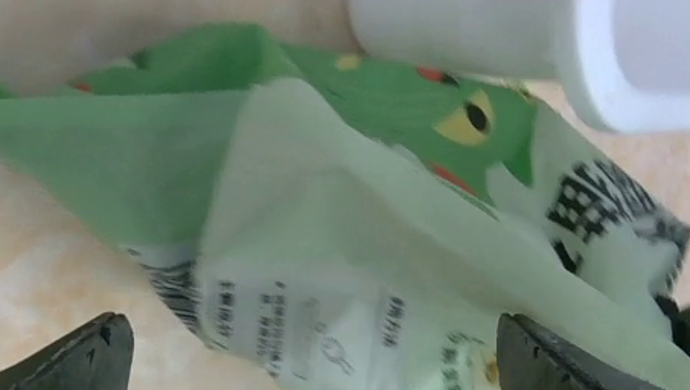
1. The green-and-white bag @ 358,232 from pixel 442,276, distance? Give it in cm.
2.4 cm
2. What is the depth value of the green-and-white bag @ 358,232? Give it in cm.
16.9 cm
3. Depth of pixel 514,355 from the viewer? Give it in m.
0.136 m
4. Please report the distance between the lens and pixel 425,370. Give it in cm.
18.2 cm
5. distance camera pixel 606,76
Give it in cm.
21.7 cm
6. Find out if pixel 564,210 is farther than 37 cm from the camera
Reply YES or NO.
NO
